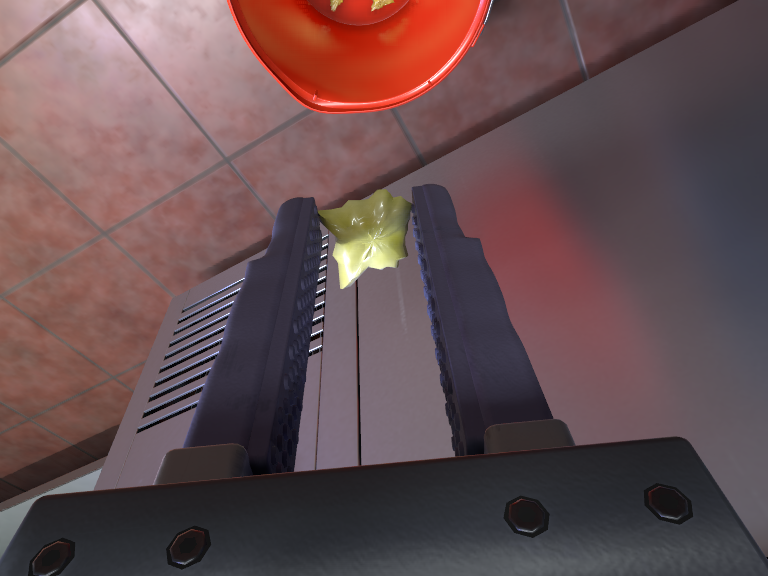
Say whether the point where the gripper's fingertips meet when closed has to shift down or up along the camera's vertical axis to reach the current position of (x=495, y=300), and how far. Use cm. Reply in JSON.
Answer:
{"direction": "down", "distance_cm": 2.6}

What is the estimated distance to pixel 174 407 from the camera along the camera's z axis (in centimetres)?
71.5

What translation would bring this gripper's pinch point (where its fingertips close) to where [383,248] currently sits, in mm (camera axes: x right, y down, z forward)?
(6, 11, 0)

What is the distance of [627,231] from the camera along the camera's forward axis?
1.689ft

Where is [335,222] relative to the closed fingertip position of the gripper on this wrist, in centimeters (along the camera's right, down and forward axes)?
(-0.9, 0.3, -0.5)

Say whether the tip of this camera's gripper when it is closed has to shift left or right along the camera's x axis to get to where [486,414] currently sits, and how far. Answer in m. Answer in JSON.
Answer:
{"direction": "right", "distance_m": 0.022}

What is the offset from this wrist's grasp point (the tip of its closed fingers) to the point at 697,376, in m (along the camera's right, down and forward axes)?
(0.238, 0.089, 0.216)

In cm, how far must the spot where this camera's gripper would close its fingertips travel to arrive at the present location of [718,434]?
31.9

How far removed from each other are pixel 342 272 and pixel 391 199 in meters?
0.03

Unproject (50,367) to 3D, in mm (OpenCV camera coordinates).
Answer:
(-787, 188, 1223)

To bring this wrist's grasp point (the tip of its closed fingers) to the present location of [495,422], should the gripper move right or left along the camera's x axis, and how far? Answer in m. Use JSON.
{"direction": "right", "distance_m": 0.023}

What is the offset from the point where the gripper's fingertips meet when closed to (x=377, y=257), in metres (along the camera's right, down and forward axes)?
(0.004, 0.014, 0.001)

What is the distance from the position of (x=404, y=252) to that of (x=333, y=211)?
0.089ft

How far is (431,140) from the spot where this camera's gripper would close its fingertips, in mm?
791

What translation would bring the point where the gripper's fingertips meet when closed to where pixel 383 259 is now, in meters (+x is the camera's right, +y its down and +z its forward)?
(0.006, 0.014, 0.002)

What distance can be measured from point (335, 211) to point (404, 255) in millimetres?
27

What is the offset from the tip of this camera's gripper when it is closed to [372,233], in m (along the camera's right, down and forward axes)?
(0.002, 0.006, -0.004)

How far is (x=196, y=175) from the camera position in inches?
36.79

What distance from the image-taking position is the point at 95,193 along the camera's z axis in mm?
947

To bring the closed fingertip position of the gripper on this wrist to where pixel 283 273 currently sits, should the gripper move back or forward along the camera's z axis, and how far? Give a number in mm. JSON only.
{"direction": "back", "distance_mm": 43}
